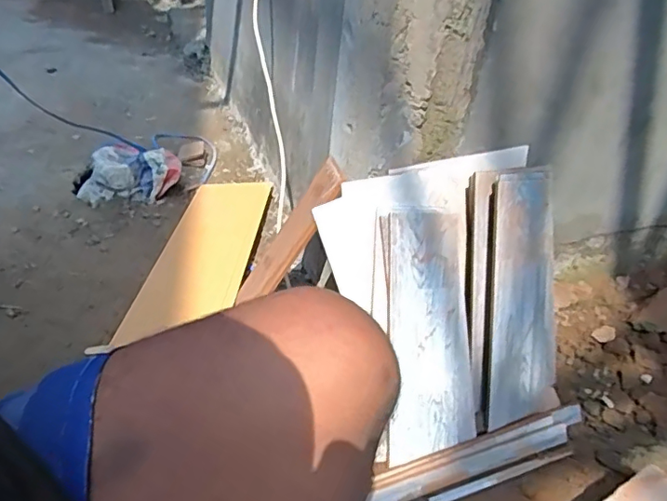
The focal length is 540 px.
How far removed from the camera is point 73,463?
35.0cm

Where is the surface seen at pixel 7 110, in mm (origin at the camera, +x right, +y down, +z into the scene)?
(-1253, -539, 2029)

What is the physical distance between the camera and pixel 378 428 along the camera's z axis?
396 mm

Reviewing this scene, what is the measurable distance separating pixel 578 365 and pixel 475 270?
0.34 metres

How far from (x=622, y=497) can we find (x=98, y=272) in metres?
1.08

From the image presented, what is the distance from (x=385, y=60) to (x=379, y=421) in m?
0.55

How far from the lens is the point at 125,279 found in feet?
3.95

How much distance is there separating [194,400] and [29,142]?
1.84 meters

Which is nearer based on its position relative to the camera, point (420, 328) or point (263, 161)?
point (420, 328)

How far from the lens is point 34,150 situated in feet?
5.86

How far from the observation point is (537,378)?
0.96 metres

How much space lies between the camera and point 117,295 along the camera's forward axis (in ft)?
3.81

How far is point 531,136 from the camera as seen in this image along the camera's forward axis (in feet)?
3.12

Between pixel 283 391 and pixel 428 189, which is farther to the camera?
pixel 428 189

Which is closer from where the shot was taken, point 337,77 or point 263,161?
point 337,77

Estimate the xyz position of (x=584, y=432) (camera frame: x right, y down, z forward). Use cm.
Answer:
(42.4, 30.8, 94.8)

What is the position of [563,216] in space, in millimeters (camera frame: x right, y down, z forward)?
(442, -66, 1080)

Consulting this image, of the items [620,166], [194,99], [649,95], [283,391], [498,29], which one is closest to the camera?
[283,391]

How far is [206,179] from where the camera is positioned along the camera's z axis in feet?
5.58

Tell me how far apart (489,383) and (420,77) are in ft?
1.60

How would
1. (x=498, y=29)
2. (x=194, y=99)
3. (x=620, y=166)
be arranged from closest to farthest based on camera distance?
(x=498, y=29) < (x=620, y=166) < (x=194, y=99)

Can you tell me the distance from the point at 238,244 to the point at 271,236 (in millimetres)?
192

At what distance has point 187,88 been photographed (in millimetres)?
2444
